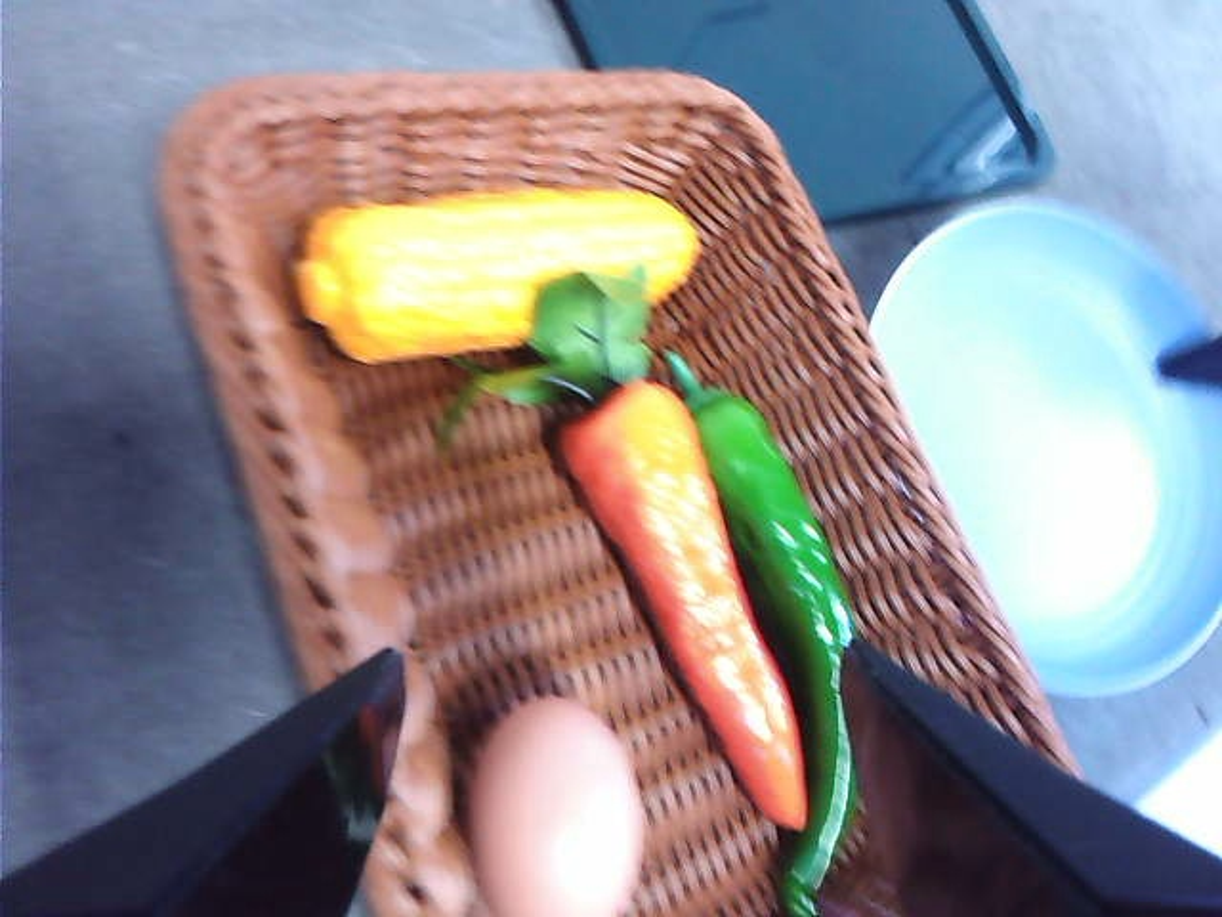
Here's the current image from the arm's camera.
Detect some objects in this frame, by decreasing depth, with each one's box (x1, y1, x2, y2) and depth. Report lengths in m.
light blue plate: [873, 203, 1222, 695], 0.416 m
green chili pepper: [666, 353, 855, 917], 0.274 m
brown wicker basket: [164, 73, 1073, 917], 0.262 m
orange carrot: [559, 380, 808, 829], 0.254 m
yellow corn: [296, 189, 699, 363], 0.237 m
brown egg: [470, 697, 645, 917], 0.210 m

